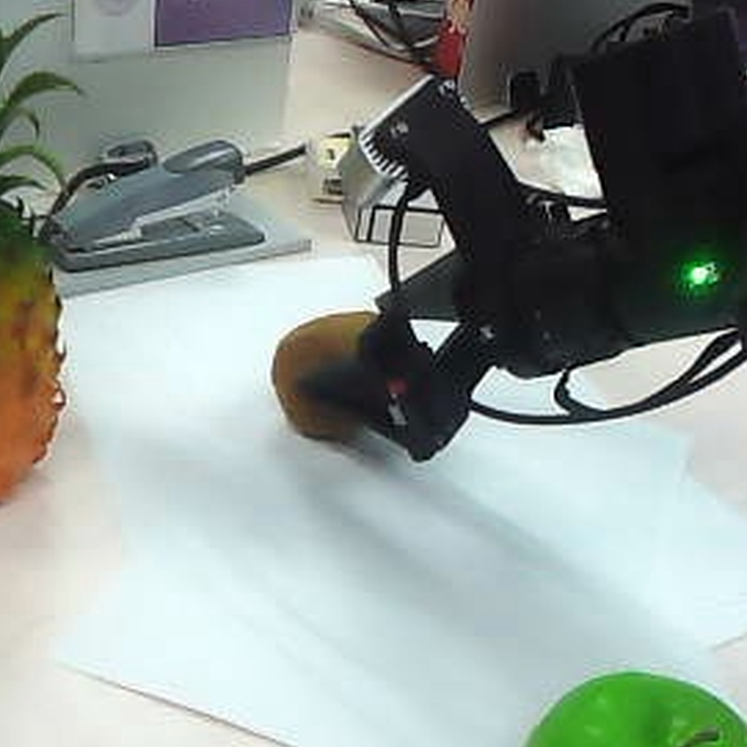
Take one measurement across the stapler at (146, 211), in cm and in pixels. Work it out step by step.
True size ≈ 4.9 cm
Edge pixels: (136, 173), (159, 258)
Size in the image = √((159 - 136)² + (258 - 173)²) = 88 px
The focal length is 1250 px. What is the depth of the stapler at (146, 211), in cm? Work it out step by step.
Distance from the camera = focal length × true size / size in the image = 1250 × 4.9 / 88 = 69.6 cm
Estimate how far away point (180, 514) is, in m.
0.544
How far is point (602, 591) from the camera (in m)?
0.545
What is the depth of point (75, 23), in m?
0.739
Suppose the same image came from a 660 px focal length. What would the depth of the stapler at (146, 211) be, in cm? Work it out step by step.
Distance from the camera = focal length × true size / size in the image = 660 × 4.9 / 88 = 36.8 cm
